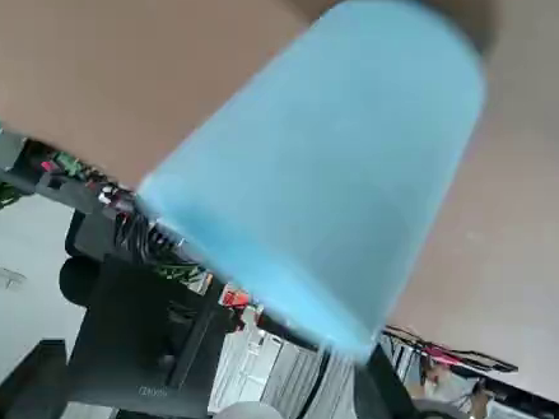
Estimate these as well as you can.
Q: Lining up with the blue cup at pixel (321, 170) — what's the left/right and up/down move for the gripper?
A: Approximately 2.7 cm right and 6.0 cm up.
Q: Checking: how far is the blue cup at pixel (321, 170) from my camera right now?
A: 11.3 cm, roughly.
